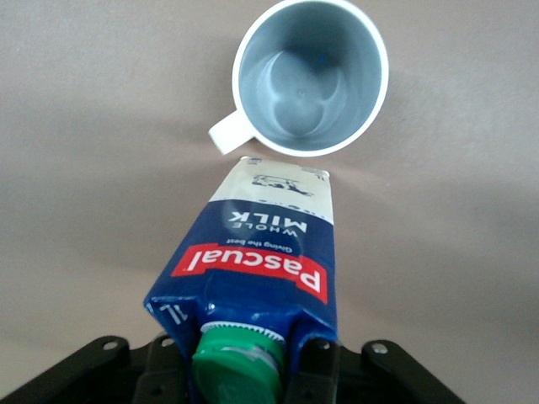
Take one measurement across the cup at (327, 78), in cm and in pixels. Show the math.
Actual span ~ 8.1 cm
Edge pixels: (232, 75), (387, 80)
Span in pixels = sqrt((387 - 232)**2 + (80 - 75)**2) = 155 px
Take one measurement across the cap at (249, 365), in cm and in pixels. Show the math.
Actual span ~ 2.8 cm
Edge pixels: (192, 365), (283, 365)
Span in pixels = 283 - 192 = 91 px
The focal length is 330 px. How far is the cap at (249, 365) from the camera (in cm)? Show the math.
Distance from the camera = focal length * actual span / span in pixels = 330 * 2.8 / 91 = 10.2 cm
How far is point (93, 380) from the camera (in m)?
0.100
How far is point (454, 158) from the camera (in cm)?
26.5
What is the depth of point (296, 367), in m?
0.099
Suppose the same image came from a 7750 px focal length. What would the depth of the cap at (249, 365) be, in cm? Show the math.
Distance from the camera = focal length * actual span / span in pixels = 7750 * 2.8 / 91 = 238.5 cm
